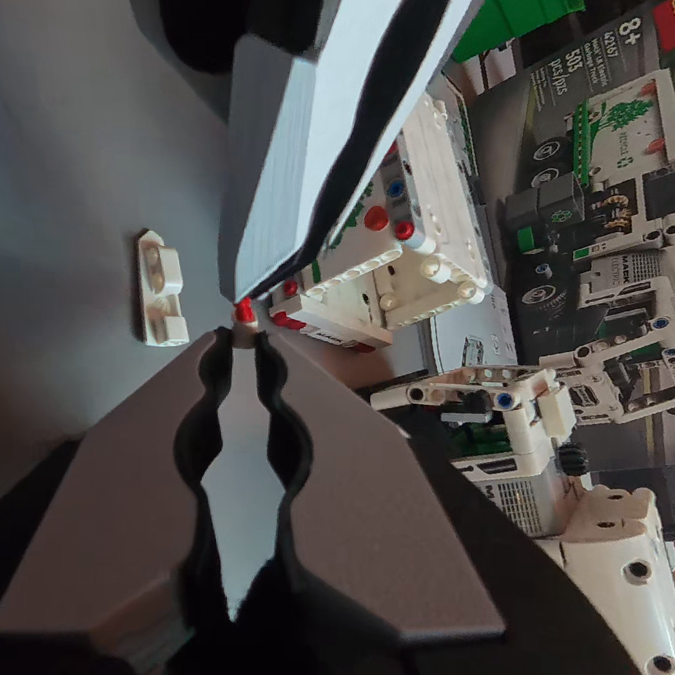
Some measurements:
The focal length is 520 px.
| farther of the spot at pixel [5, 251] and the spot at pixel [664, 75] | The spot at pixel [664, 75] |
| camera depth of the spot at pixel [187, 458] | 0.088 metres |
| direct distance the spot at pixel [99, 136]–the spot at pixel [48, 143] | 0.020 metres |
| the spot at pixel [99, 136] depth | 0.158 metres |
